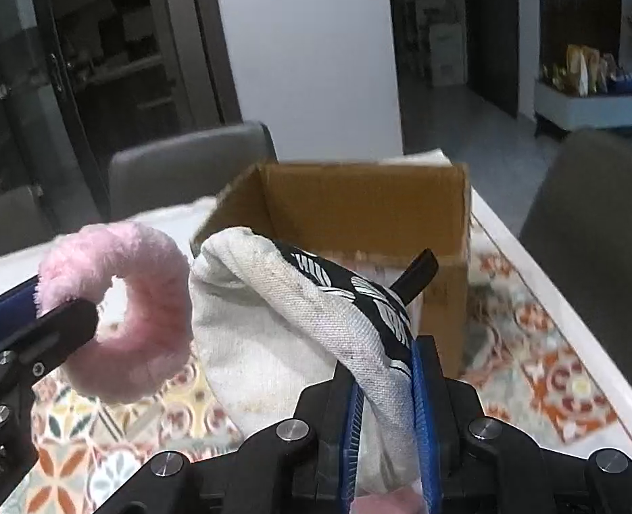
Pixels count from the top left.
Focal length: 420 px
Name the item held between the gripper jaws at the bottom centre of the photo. It is a piece of off-white cloth with a black patterned section.
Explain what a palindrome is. A palindrome is a word or phrase that reads the same forwards and backwards.
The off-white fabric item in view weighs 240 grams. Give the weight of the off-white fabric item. 240 grams
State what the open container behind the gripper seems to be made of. Brown cardboard
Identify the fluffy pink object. A ring-shaped fuzzy band
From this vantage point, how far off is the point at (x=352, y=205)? 432 mm
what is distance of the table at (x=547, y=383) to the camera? 327 mm
